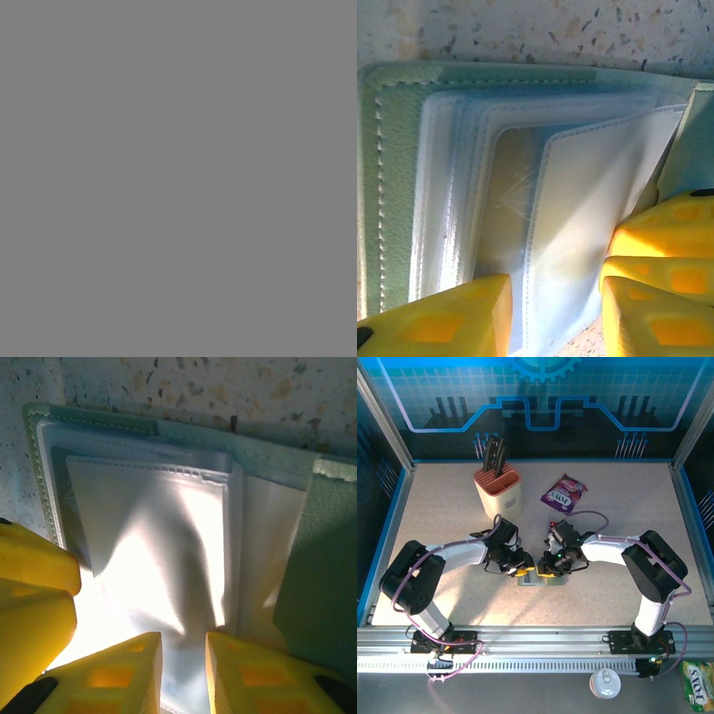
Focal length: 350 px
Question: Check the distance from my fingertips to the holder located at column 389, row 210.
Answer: about 4.7 cm

